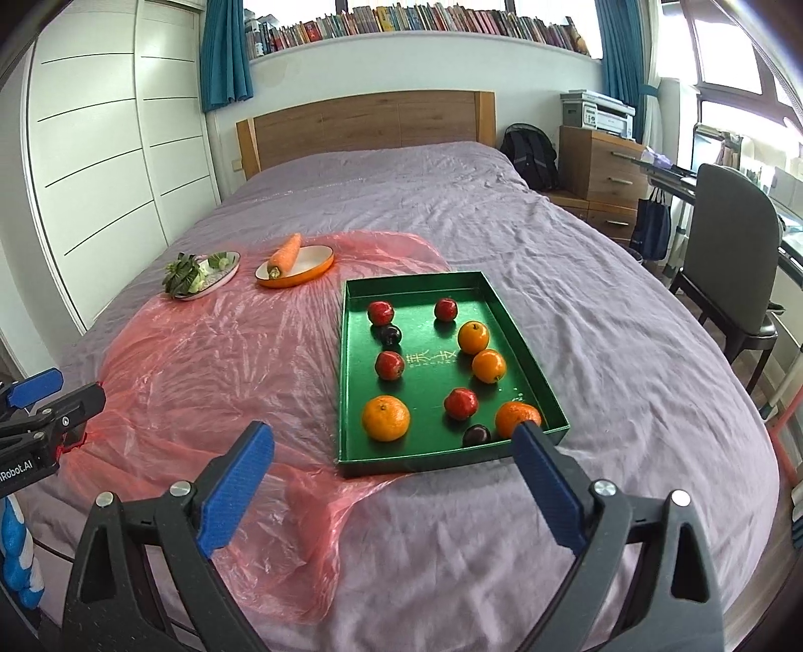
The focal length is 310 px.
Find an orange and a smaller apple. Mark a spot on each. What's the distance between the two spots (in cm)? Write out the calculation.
Orange: pixel (386, 417), depth ~ 27.6 cm
Smaller apple: pixel (461, 403), depth ~ 29.3 cm
Gap across the image ~ 7.4 cm
Depth gap = 29.3 - 27.6 = 1.7 cm
Distance = sqrt(gap across the image**2 + depth gap**2) = sqrt(7.4**2 + 1.7**2) = 7.6 cm
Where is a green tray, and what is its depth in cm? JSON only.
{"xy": [436, 367], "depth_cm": 36.3}
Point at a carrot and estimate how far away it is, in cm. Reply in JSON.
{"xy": [280, 263], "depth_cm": 56.6}
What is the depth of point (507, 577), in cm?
16.7
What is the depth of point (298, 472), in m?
0.252
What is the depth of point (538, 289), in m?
0.472
